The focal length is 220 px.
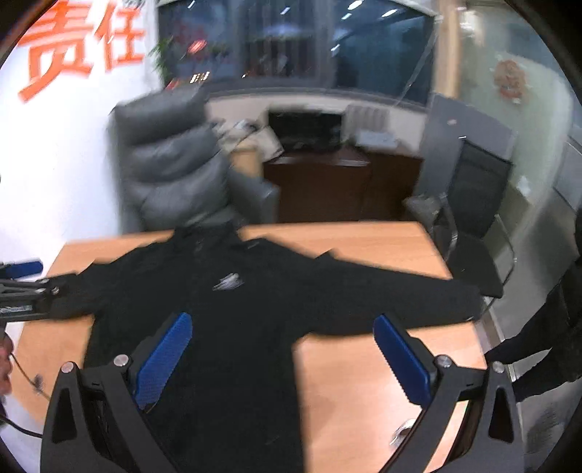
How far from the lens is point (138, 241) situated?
23.37 inches

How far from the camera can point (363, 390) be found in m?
0.311

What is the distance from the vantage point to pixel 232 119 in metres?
1.510

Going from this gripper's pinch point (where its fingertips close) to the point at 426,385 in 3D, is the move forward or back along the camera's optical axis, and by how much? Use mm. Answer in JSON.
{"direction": "back", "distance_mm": 72}

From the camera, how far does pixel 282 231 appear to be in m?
0.608

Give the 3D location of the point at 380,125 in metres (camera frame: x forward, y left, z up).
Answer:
(1.553, -0.836, 1.021)

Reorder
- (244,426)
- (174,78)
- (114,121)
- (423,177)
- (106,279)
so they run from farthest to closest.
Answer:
(423,177) → (174,78) → (114,121) → (106,279) → (244,426)

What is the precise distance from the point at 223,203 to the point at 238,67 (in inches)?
44.54

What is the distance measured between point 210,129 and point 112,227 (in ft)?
2.498

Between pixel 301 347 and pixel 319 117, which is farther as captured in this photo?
pixel 319 117

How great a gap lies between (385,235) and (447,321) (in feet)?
0.989

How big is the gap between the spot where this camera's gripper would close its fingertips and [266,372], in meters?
0.263

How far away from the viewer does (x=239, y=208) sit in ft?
3.745

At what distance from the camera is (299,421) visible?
0.265 m

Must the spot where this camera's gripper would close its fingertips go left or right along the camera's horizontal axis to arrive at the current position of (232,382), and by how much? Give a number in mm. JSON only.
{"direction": "left", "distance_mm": 82}

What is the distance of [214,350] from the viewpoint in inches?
13.89

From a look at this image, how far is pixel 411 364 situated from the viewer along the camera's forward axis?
70 mm

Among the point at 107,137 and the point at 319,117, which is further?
the point at 319,117

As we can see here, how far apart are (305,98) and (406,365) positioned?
5.924 feet

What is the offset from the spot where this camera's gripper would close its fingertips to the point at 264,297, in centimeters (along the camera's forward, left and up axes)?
(30.4, 3.5, -6.6)

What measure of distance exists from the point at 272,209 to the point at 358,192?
0.811 m

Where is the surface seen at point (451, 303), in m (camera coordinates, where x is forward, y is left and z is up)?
(0.392, -0.394, -0.134)

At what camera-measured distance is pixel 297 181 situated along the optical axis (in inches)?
55.84

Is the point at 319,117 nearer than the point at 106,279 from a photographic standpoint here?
No

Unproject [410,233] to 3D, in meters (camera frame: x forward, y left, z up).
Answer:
(0.594, -0.391, 0.037)

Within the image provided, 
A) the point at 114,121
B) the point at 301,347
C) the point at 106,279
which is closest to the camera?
the point at 301,347

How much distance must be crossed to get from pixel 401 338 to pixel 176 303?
1.448ft
